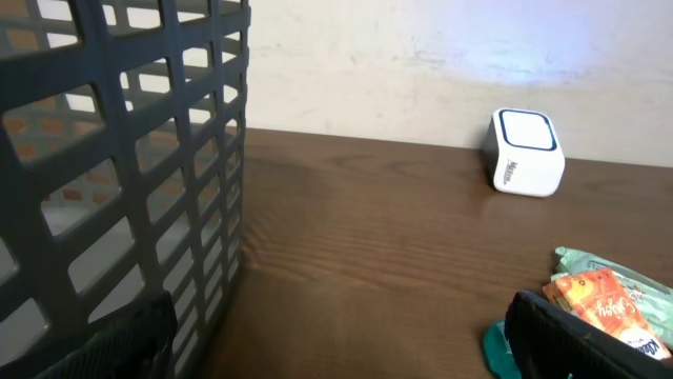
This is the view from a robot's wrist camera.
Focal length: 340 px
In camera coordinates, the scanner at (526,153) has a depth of 44.5 centimetres.
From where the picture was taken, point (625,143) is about 56.9 centimetres away.
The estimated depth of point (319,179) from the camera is 47.4 centimetres.
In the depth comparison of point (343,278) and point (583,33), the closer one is point (343,278).
